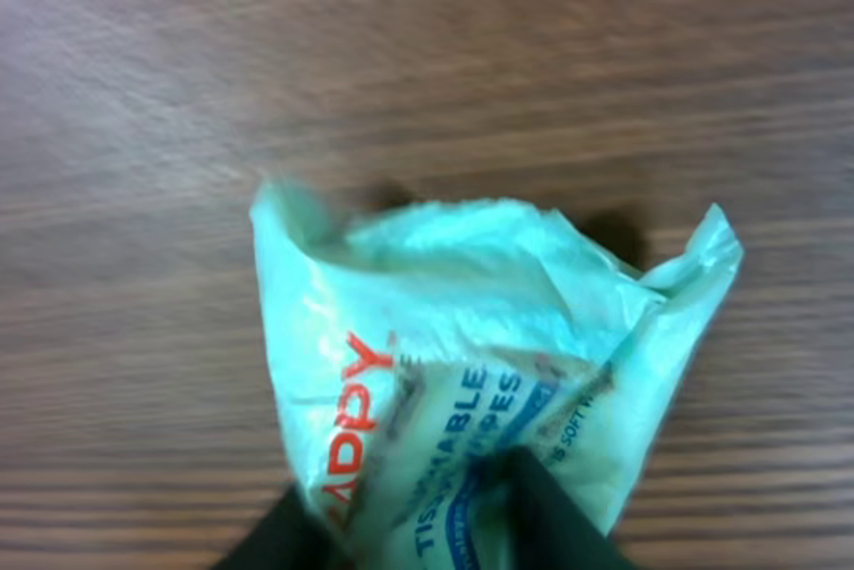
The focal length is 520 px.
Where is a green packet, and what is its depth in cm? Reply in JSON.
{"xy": [470, 339], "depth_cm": 7.5}
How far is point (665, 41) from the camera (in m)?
0.091
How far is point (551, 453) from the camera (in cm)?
8.3
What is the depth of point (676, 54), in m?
0.092
